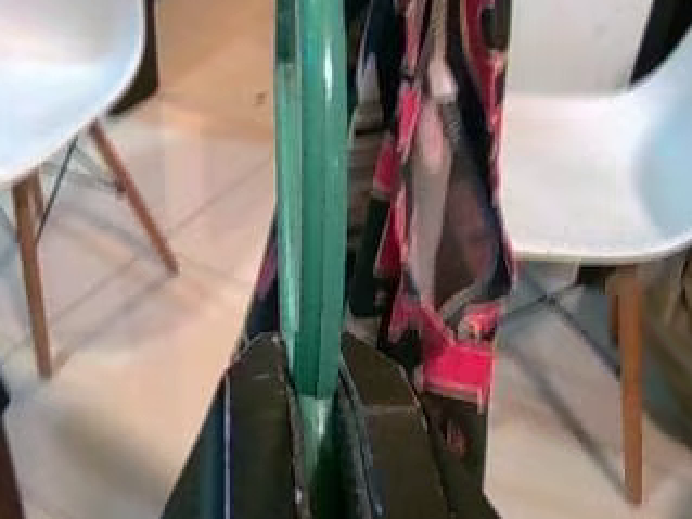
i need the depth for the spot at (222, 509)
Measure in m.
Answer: 0.072 m
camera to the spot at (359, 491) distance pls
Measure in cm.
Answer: 7.5 cm
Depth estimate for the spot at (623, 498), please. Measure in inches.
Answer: 47.2 in
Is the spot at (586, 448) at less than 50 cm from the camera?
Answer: No
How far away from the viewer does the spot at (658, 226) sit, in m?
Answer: 1.016 m
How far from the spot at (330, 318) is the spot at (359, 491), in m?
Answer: 0.019 m
